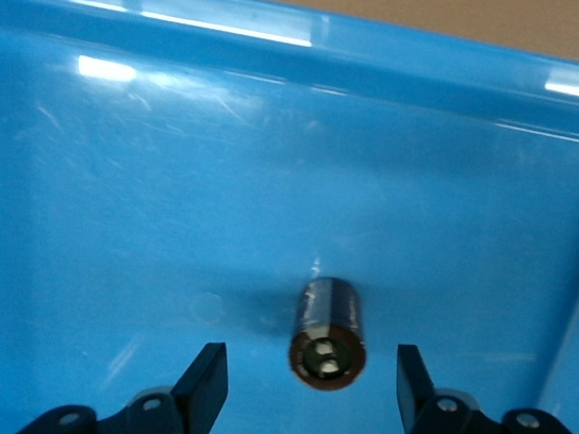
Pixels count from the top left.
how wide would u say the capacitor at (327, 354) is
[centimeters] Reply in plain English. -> From the image, the width of the capacitor at (327, 354) is estimated at 2.6 cm.
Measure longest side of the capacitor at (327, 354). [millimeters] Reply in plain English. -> A ruler laid along the capacitor at (327, 354) would read about 48 mm.
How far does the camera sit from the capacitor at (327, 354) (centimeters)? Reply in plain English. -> In this image, the depth of the capacitor at (327, 354) is roughly 15.6 cm.
